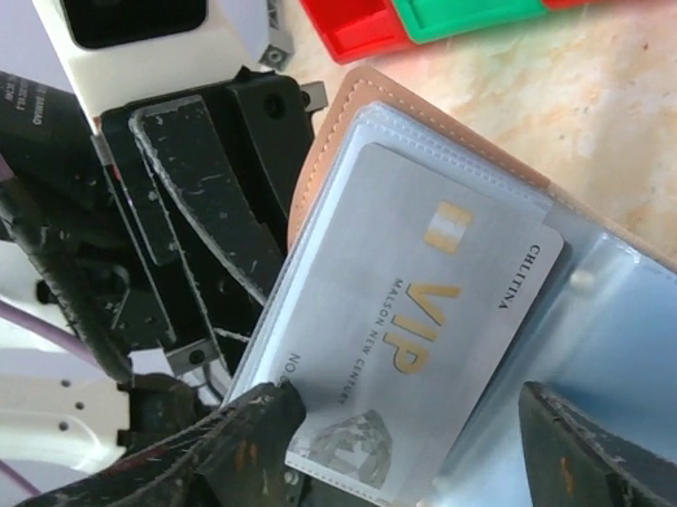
Which side of the fingers is the card holder seen at (668, 362) on, and how far over?
6 cm right
Looking at this frame, how far are the fingertips from the credit card seen at (420, 272)?
3 cm
